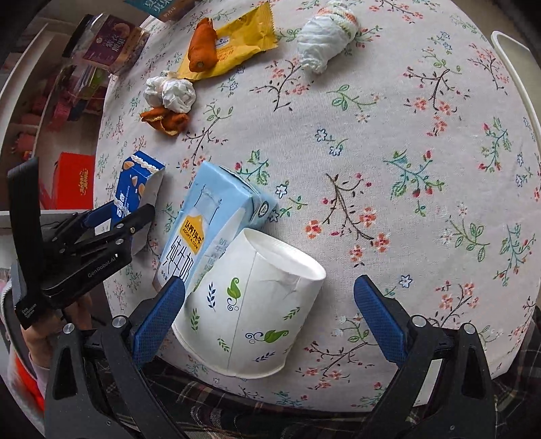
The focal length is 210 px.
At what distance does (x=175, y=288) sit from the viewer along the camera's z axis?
0.099 m

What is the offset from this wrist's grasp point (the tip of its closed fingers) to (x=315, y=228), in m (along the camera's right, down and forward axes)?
(0.028, -0.032, 0.003)

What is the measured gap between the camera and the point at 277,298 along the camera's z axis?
0.297ft

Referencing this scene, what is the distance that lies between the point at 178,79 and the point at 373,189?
0.199m

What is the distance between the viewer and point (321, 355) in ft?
0.429

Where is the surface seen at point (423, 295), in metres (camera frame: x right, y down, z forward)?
(0.100, 0.049, 0.103)

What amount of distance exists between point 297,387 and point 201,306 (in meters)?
0.125

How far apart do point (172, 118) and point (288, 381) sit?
0.873 feet

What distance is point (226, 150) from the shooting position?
0.160 metres

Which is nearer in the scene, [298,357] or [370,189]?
[370,189]

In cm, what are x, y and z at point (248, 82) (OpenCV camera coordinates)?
(-1.9, -11.9, 15.0)

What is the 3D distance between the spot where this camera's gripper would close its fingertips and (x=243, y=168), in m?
0.083

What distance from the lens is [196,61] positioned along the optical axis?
0.144 metres

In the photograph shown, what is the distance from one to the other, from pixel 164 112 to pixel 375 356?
28.3cm

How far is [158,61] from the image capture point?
206 millimetres

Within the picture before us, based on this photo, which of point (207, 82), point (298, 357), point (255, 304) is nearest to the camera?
point (255, 304)

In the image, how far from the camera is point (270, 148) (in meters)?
0.144

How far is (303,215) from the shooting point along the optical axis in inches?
5.33

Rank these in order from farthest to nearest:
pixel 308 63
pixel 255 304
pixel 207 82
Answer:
pixel 207 82
pixel 308 63
pixel 255 304

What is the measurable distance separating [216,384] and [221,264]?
187mm

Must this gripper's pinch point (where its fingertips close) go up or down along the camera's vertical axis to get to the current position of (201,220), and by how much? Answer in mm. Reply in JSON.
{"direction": "up", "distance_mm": 37}

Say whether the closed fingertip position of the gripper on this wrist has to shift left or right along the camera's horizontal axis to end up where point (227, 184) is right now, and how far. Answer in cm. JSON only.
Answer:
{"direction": "left", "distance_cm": 2.6}

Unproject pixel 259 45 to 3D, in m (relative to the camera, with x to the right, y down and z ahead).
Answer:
(-0.009, -0.152, 0.133)

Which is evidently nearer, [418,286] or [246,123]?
[418,286]

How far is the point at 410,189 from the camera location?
106 mm

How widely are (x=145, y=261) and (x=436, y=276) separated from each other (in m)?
0.277
